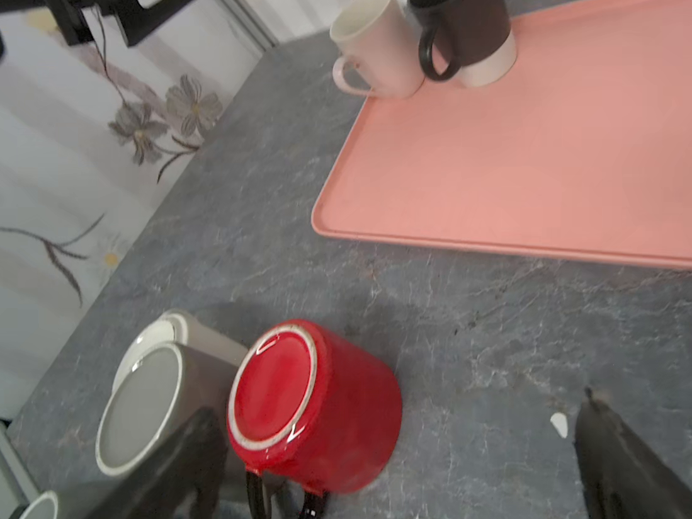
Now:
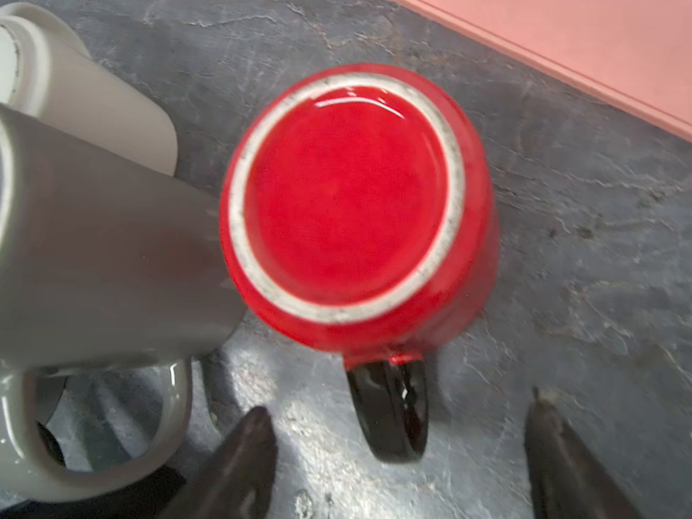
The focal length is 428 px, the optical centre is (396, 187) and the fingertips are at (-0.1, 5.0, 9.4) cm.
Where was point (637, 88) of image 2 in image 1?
[480, 236]
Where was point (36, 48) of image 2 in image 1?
[181, 324]
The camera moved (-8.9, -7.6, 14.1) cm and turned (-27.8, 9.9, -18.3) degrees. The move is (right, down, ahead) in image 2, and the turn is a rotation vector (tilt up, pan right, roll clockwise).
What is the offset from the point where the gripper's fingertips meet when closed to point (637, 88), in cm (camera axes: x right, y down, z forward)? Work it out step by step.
Match in image 1: (480, 236)
Lens distortion: small
With the camera's turn undone = (480, 236) rotated by (27.8, -9.9, 18.3) degrees = (421, 38)
Shift in x = 421 - 637 = -216 px
Pixels from centre = 421 - 396 = 25 px
Depth = (focal length * move right - pixels from centre * move ahead) / shift = (428 * (-8.9) - 25 * 14.1) / (-216) = (-3809.2 - 352.5) / (-216) = -4161.7 / (-216) = 19.3 cm
Right of the camera: about 10.9 cm
Down from the camera: about -4.2 cm
From the fingertips = (right, down, depth) - fingertips = (10.9, -4.2, 19.3) - (-0.1, 5.0, 9.4) = (11.0, -9.2, 9.9) cm
Between the fingers? no
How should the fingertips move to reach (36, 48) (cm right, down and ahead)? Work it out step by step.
Match in image 1: (181, 324)
Lens distortion: small
With the camera's turn undone = (181, 324) rotated by (27.8, -9.9, 18.3) degrees = (75, 21)
Shift in x = 75 - 36 = 39 px
Pixels from centre = 75 - 396 = -321 px
Depth = (focal length * move right - pixels from centre * move ahead) / shift = (428 * (-8.9) - (-321) * 14.1) / 39 = (-3809.2 - (-4526.1)) / 39 = 716.9 / 39 = 18.4 cm
Right of the camera: about -15.6 cm
Down from the camera: about -5.7 cm
From the fingertips = (right, down, depth) - fingertips = (-15.6, -5.7, 18.4) - (-0.1, 5.0, 9.4) = (-15.5, -10.7, 9.0) cm
Between the fingers? no
